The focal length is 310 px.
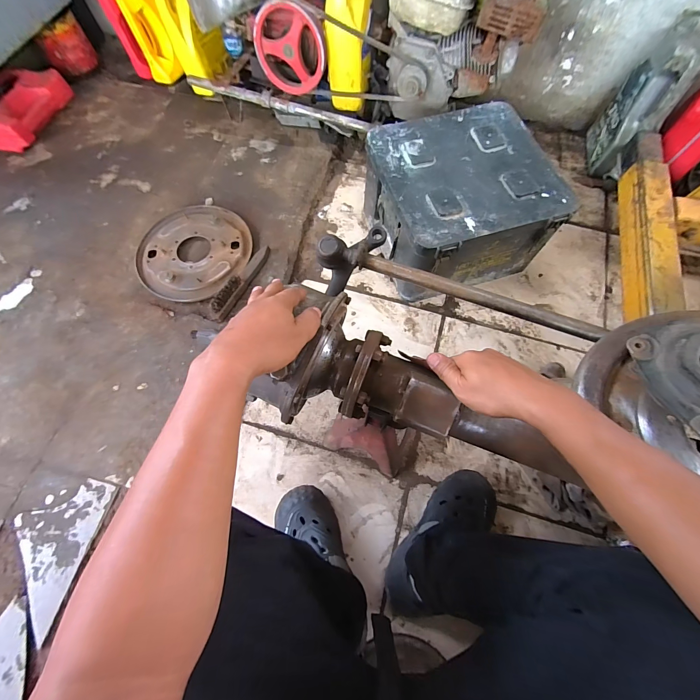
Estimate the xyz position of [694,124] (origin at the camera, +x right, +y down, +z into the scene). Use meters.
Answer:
(0.832, -0.544, 0.759)

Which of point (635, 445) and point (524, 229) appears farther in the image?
point (524, 229)

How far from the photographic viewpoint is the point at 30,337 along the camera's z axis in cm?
74.3

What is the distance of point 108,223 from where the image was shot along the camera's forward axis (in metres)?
0.865

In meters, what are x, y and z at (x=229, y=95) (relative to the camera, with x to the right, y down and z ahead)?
(-0.336, -0.712, 0.877)

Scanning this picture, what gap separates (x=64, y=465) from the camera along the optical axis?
0.651 meters

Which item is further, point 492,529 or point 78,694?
point 492,529

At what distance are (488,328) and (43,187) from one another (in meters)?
1.287

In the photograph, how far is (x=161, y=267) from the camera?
80.2 cm

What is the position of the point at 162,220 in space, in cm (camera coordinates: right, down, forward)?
(-51.3, -35.4, 86.1)

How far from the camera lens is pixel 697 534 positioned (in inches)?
8.43

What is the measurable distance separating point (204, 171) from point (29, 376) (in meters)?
0.693

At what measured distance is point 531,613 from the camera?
31.7 cm

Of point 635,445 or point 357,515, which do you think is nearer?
point 635,445

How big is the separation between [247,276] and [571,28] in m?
1.040

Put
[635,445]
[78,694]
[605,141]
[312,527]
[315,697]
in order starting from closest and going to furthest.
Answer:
[78,694], [635,445], [315,697], [312,527], [605,141]

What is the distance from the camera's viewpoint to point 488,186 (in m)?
0.674

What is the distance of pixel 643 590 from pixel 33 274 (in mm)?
1235

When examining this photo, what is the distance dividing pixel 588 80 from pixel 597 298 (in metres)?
0.622

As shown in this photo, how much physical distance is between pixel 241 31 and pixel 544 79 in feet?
2.784

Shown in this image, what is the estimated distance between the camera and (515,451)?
0.386 m

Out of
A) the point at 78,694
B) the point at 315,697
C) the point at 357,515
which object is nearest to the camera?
the point at 78,694

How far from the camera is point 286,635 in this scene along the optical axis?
29.1 centimetres
